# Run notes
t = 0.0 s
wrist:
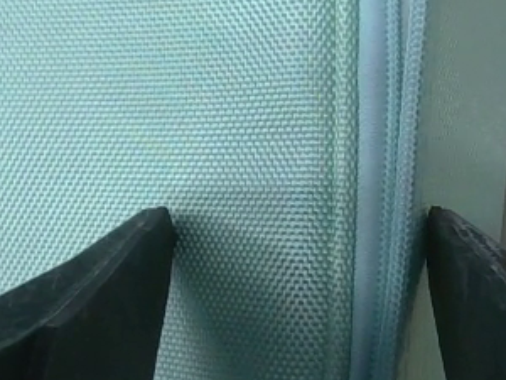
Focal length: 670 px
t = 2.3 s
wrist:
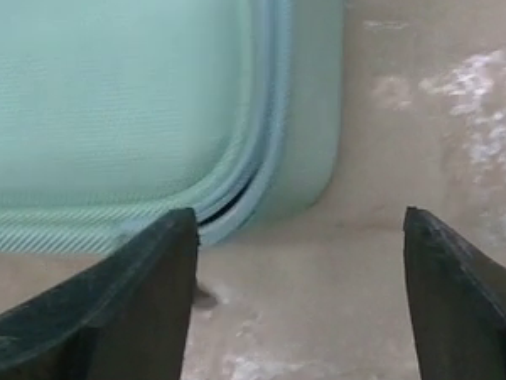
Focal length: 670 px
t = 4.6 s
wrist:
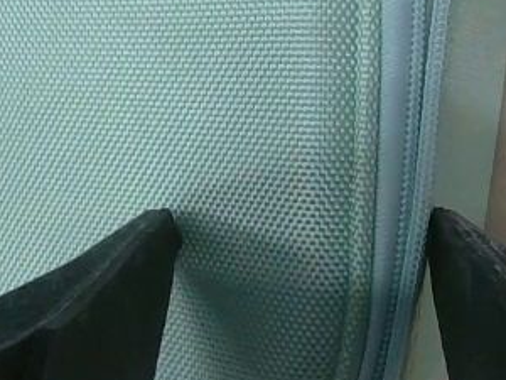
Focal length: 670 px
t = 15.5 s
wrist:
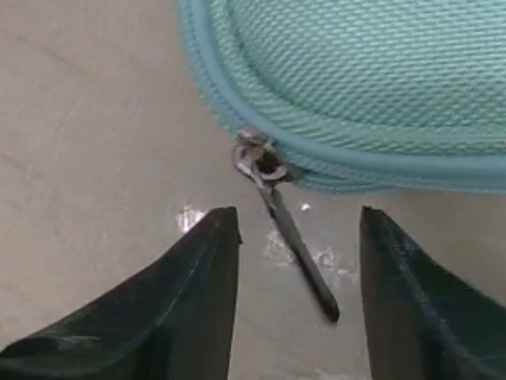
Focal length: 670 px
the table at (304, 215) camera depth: 22 cm
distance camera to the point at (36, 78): 25 cm
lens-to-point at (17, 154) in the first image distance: 17 cm
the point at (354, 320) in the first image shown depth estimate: 13 cm
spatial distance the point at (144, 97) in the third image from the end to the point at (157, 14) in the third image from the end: 2 cm
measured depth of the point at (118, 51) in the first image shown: 15 cm
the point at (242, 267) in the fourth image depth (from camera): 23 cm
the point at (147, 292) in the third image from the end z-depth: 11 cm
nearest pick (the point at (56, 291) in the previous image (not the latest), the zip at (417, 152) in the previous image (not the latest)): the point at (56, 291) in the previous image (not the latest)
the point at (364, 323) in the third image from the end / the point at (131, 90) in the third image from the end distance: 14 cm
